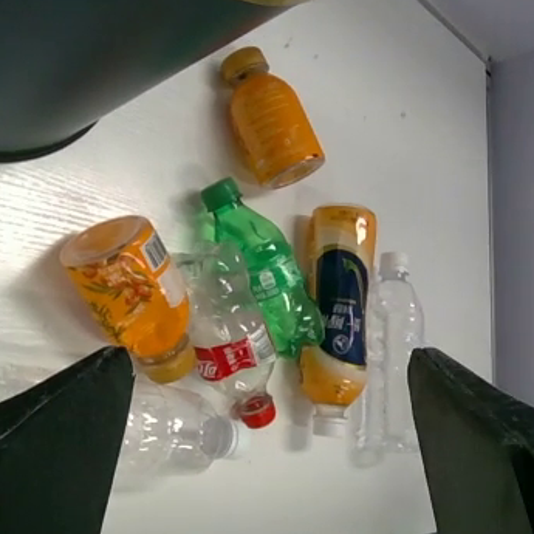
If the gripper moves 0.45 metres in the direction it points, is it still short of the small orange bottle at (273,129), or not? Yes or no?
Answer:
no
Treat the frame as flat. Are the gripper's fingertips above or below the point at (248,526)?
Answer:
above
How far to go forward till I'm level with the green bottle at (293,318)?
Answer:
0.22 metres
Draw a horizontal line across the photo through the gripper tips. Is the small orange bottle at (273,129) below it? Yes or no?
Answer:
no
